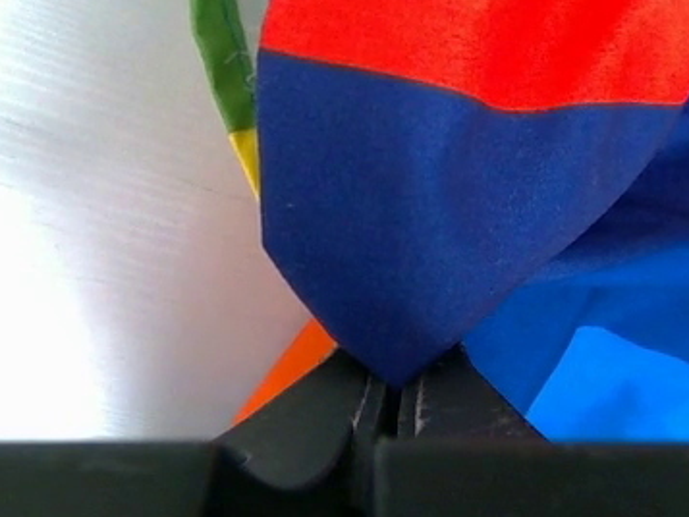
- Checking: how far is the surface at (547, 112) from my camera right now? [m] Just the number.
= 0.128
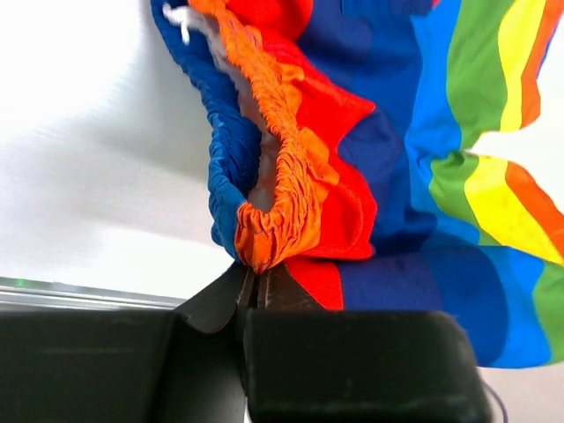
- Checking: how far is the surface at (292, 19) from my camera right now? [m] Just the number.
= 0.260
